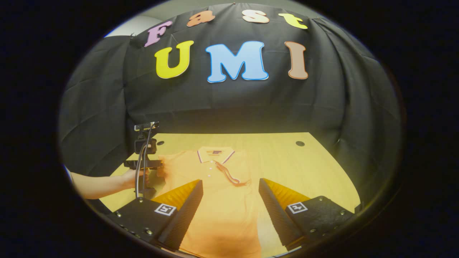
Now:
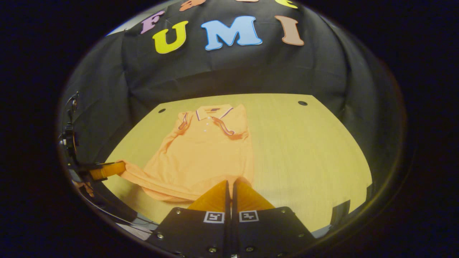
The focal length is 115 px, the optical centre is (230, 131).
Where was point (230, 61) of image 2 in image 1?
[233, 98]
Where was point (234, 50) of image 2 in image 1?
[237, 85]
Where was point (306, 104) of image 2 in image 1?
[303, 144]
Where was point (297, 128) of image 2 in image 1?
[295, 174]
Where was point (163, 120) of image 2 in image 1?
[162, 155]
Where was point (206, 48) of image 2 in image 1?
[209, 79]
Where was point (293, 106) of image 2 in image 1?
[292, 148]
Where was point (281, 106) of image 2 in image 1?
[280, 149]
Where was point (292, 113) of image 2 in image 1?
[290, 157]
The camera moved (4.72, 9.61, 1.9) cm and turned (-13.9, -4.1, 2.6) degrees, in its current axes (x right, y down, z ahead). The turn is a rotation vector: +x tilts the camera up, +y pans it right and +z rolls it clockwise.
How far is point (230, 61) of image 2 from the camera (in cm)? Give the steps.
Same point in image 1: (233, 98)
Lens distortion: too large to triangulate
Depth ~ 56.3 cm
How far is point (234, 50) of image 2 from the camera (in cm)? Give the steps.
Same point in image 1: (237, 85)
Lens distortion: too large to triangulate
Depth ~ 51.7 cm
